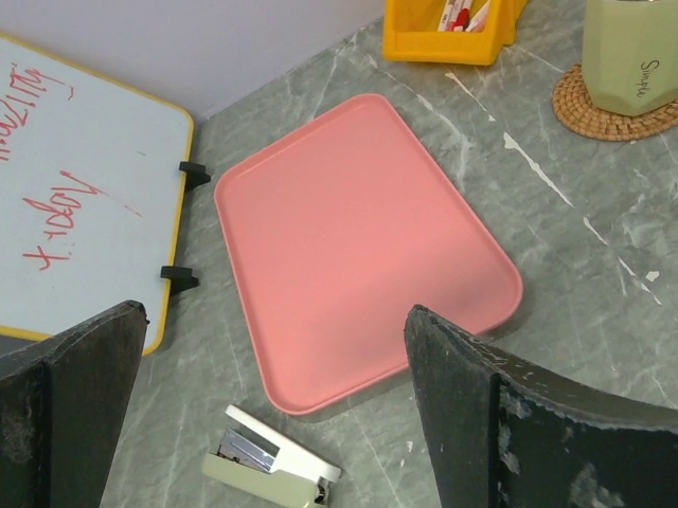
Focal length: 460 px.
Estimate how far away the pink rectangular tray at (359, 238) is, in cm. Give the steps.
Actual size ≈ 22.3 cm
Edge pixels: (240, 299), (459, 195)
Size in the image = √((459 - 240)² + (299 - 195)²) = 242 px
Distance from the camera = focal length × actual size / size in the image = 460 × 22.3 / 242 = 42.4 cm
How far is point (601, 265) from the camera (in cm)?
33.0
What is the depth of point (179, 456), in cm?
39.7
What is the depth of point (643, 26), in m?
0.295
